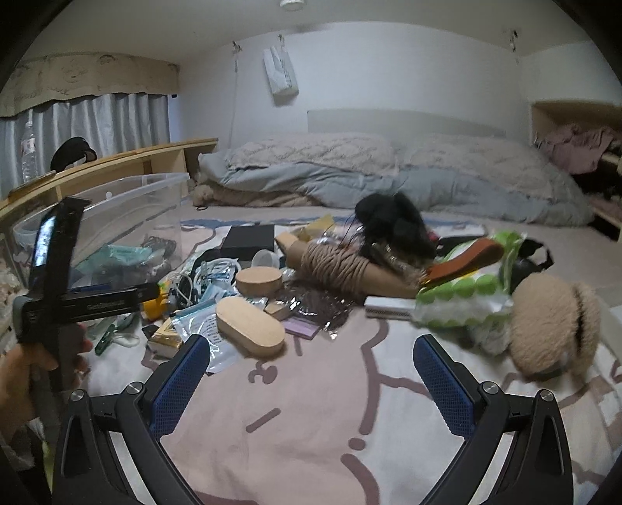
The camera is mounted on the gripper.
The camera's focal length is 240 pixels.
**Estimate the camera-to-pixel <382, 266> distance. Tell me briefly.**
It's 31 cm away.

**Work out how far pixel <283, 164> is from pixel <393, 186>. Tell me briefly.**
Somewhere around 40 cm.

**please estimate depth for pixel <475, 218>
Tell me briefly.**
Close to 65 cm.

